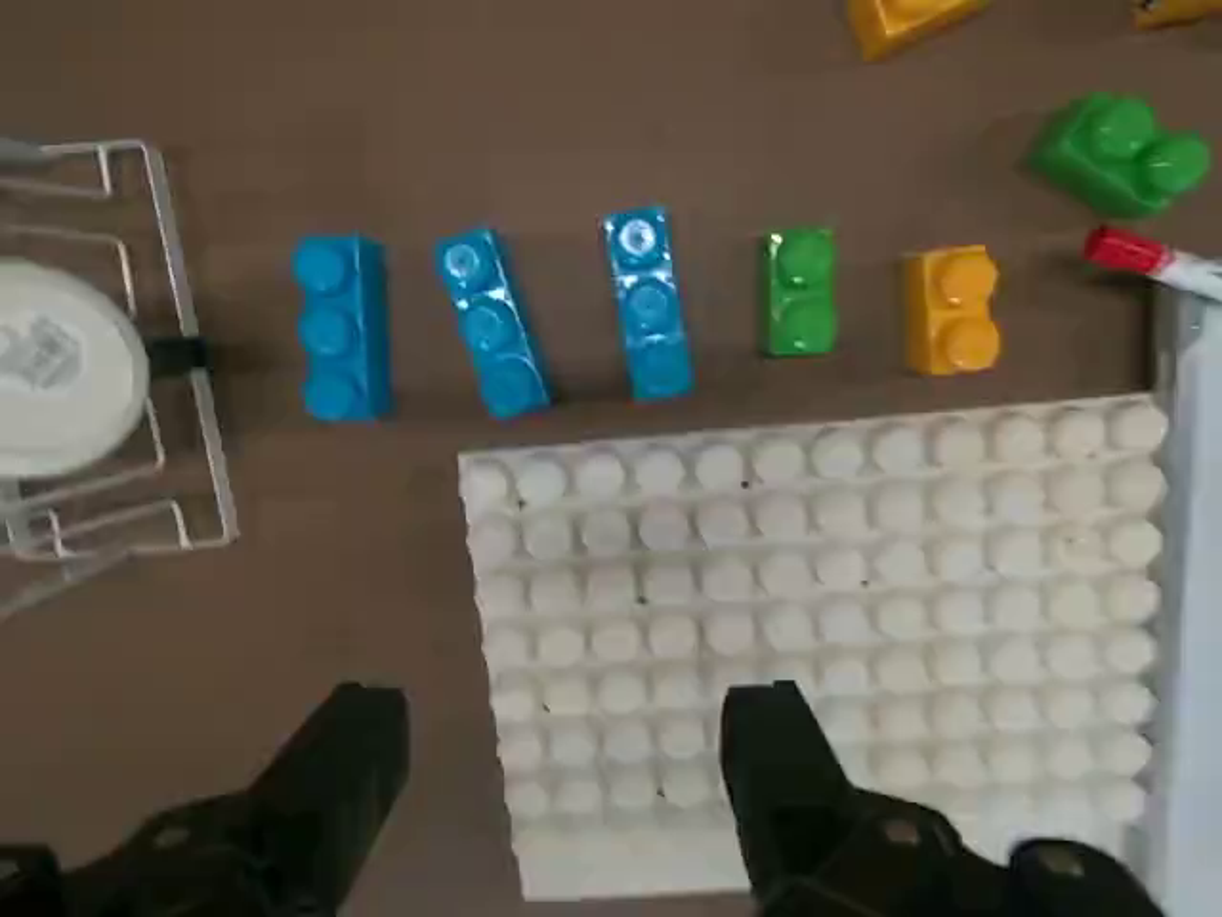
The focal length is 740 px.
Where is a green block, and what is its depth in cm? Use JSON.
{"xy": [1104, 151], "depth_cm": 34.2}
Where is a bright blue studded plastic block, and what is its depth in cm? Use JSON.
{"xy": [337, 268], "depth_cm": 36.6}
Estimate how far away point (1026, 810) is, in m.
0.428
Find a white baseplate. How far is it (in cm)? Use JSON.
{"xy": [930, 568], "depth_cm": 40.4}
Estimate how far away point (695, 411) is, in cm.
42.4
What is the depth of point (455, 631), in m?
0.454
